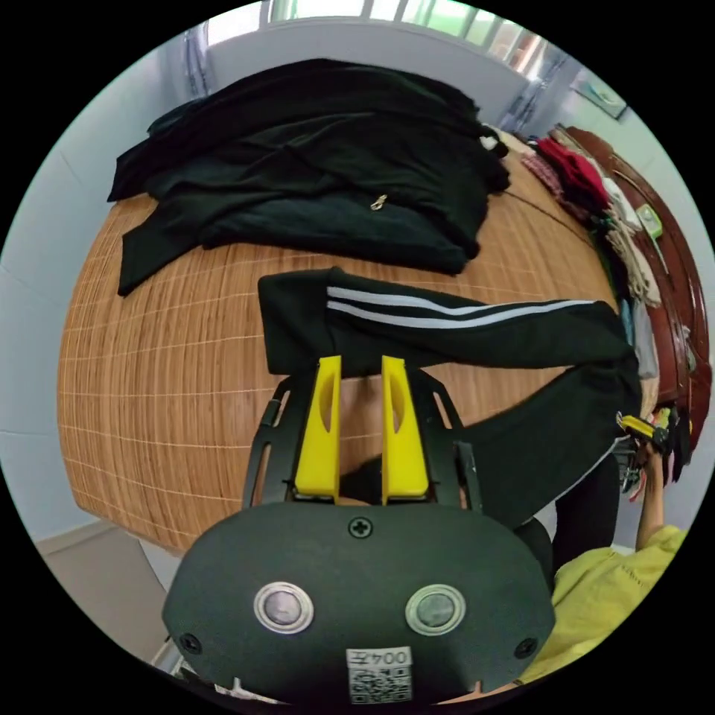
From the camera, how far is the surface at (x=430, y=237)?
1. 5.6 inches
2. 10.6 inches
2

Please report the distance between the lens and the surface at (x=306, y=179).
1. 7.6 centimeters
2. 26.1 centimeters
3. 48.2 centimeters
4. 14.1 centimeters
2

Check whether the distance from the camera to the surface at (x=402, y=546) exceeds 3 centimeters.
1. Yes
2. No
1

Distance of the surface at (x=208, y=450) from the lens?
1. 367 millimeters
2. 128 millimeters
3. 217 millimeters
3

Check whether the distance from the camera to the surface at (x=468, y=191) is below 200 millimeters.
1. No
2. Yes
1

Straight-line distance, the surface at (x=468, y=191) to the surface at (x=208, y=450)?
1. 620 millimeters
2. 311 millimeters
1

